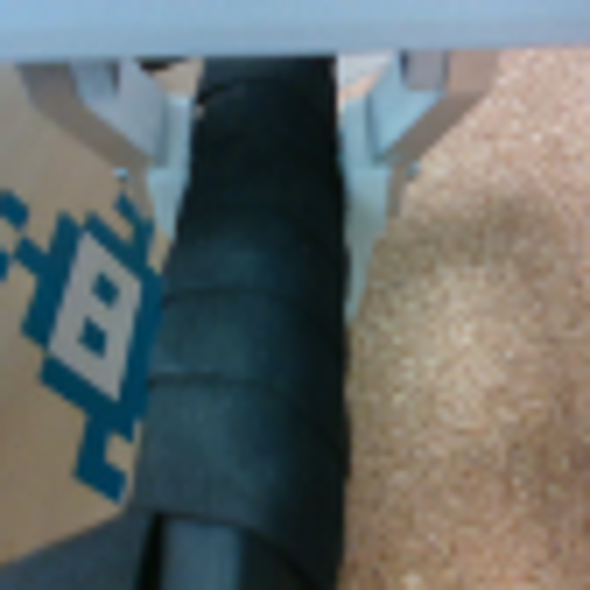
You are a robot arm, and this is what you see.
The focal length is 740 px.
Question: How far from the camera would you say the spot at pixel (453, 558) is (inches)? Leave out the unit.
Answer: 9.3

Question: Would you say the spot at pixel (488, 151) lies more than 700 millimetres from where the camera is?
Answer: no

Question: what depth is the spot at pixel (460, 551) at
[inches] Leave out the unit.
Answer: 9.3

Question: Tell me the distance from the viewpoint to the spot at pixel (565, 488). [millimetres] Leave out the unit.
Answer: 230

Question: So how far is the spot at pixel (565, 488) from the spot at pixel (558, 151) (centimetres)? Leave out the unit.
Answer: 14.7

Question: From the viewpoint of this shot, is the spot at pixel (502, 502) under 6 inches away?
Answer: no

